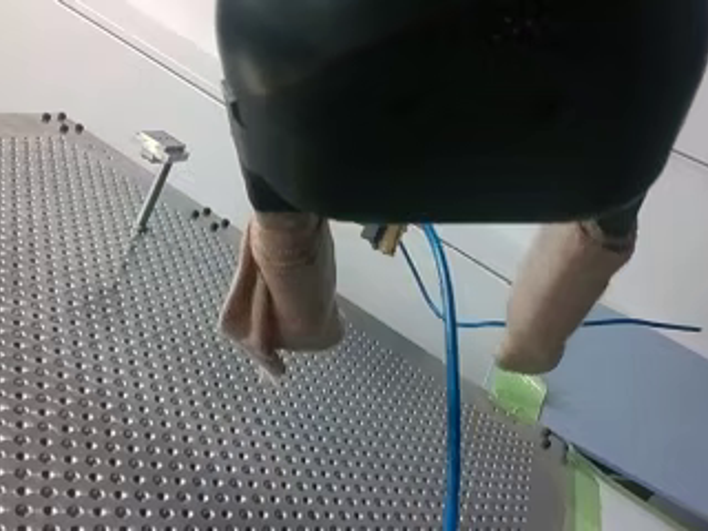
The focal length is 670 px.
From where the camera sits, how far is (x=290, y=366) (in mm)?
671

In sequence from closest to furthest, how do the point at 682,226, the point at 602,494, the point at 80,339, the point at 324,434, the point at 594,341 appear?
the point at 80,339, the point at 324,434, the point at 602,494, the point at 594,341, the point at 682,226

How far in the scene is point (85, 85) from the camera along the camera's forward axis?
1.42m

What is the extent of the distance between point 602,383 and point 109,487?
786mm

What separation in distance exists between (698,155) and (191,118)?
0.99 metres

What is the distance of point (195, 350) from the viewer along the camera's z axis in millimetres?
617

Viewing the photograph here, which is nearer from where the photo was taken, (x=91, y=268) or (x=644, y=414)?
(x=91, y=268)

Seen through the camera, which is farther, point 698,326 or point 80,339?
point 698,326

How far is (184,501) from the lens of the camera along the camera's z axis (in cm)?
45.5

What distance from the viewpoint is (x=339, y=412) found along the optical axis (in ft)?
2.11

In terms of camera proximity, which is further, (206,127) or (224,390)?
(206,127)

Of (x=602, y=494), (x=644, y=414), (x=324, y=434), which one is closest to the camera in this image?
(x=324, y=434)

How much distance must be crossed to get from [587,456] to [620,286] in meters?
0.61

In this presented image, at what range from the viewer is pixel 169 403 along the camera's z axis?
0.54m

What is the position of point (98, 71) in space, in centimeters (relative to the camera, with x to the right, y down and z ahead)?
(-51.4, -39.0, 140.3)

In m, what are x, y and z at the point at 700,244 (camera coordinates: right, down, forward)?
(0.681, -0.042, 1.297)

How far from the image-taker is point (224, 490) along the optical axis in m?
0.48

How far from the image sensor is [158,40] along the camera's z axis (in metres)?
1.38

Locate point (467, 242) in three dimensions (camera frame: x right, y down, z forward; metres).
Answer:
(0.222, -0.045, 1.298)

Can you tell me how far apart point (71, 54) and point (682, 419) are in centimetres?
132.7

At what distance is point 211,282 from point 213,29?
756mm

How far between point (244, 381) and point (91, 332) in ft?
0.44

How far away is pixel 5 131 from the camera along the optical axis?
0.82 m
